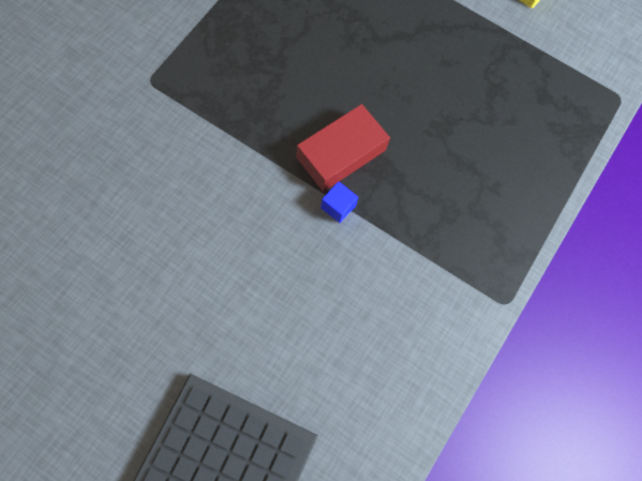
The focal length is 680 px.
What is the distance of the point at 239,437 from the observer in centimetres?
61.0

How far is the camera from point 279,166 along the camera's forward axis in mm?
712

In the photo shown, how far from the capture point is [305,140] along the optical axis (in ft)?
2.261

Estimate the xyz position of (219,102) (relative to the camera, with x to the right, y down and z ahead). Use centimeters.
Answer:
(-10.9, -14.9, 73.0)

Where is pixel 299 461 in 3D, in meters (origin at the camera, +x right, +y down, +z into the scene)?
(-0.019, 0.195, 0.609)

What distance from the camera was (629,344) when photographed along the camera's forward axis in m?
1.572

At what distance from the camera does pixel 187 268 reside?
672 mm

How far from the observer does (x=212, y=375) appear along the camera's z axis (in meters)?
0.642

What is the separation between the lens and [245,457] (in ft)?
1.984

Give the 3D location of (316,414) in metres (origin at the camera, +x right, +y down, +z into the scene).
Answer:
(-0.004, 0.161, 0.636)

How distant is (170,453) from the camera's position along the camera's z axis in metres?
0.602

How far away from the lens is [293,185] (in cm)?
70.6
